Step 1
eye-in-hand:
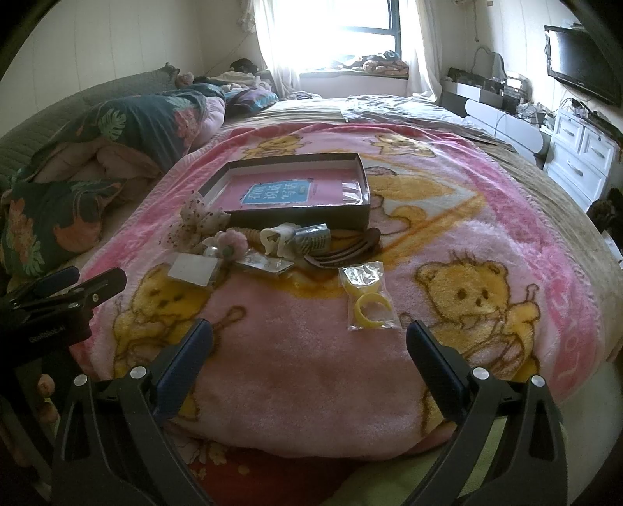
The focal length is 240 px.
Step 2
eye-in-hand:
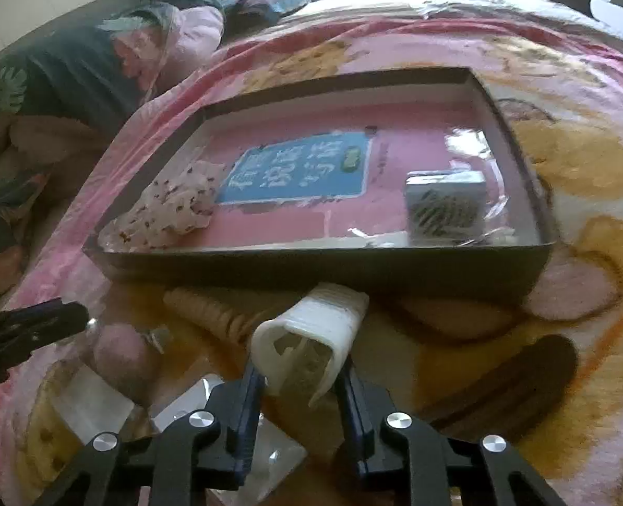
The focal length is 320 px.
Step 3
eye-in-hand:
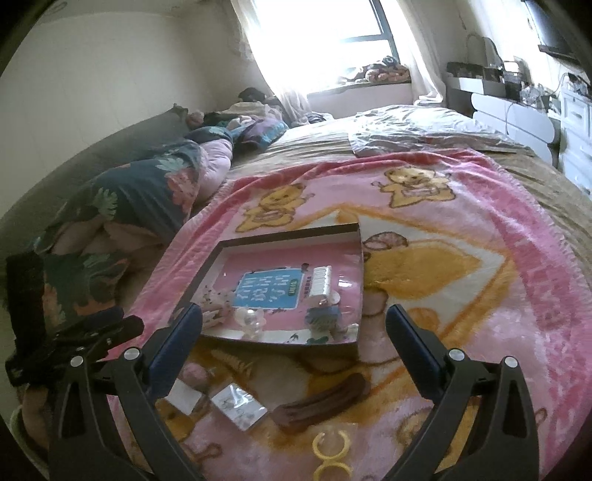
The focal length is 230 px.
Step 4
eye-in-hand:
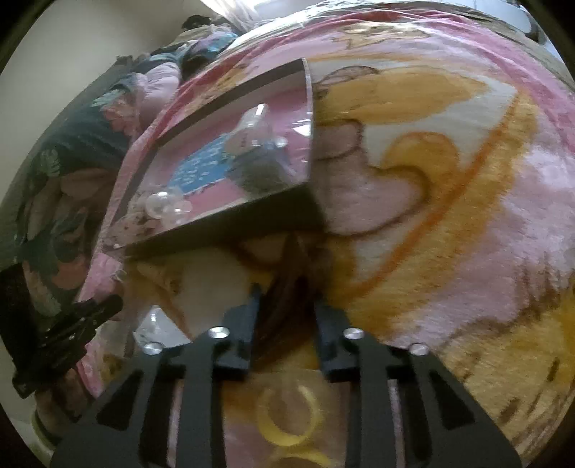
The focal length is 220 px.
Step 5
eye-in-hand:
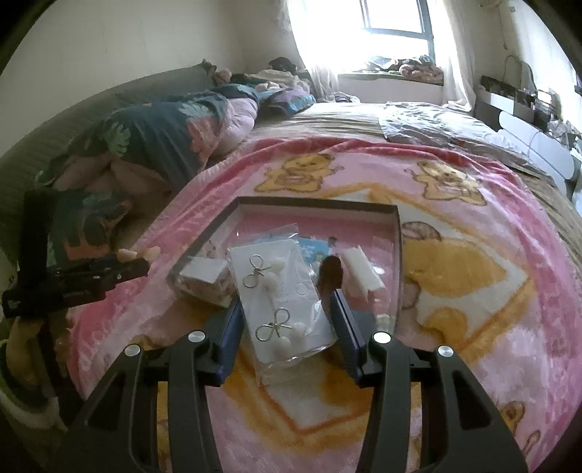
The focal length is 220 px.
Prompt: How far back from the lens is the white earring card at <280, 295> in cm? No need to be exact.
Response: I'd estimate 11 centimetres.

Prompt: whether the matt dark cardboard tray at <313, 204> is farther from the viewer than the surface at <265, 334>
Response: yes

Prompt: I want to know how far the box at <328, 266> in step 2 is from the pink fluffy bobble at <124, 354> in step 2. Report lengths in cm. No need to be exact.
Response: They're about 11 centimetres apart.

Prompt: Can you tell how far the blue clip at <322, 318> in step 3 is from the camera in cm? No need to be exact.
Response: The blue clip at <322, 318> in step 3 sits about 27 centimetres away.

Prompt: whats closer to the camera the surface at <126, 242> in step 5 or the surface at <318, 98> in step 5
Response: The surface at <126, 242> in step 5, it seems.

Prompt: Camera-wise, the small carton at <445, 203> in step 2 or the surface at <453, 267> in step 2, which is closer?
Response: The surface at <453, 267> in step 2 is in front.

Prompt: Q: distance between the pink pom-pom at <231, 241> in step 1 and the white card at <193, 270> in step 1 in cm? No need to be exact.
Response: Close to 6 centimetres.

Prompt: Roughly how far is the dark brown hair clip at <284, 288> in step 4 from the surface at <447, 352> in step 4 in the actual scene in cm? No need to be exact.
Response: Around 9 centimetres.

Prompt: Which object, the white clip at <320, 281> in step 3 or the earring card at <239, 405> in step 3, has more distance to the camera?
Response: Looks like the white clip.

